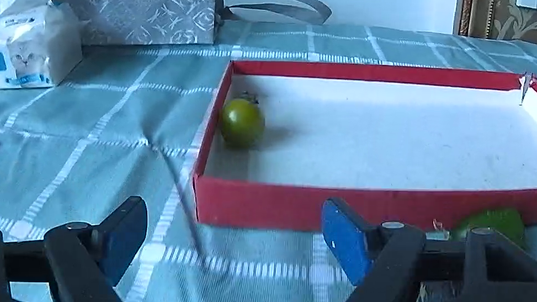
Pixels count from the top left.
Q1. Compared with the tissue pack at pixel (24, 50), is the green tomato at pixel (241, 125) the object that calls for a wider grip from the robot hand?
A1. No.

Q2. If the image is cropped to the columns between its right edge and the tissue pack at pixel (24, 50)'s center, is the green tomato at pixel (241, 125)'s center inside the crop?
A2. Yes.

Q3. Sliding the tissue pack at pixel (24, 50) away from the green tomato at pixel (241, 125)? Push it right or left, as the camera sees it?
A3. Left.

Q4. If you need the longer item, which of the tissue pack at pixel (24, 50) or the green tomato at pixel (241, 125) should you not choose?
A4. The green tomato.

